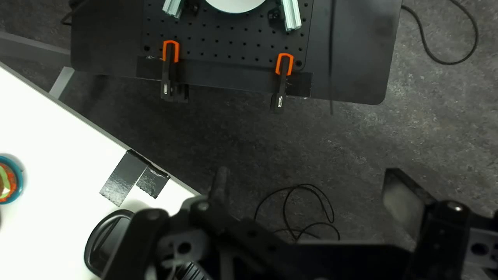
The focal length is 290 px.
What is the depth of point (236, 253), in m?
0.089
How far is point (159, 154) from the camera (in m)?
1.374
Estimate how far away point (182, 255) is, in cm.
11.5
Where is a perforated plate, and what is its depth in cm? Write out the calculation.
Location: (220, 37)
Endpoints: (143, 23), (308, 35)
Size in the image = √((308 − 143)² + (35 − 23)²) = 165 px
True size ≈ 30.1 cm
Depth = focal length × true size ÷ size in the image = 290 × 30.1 ÷ 165 = 52.9 cm
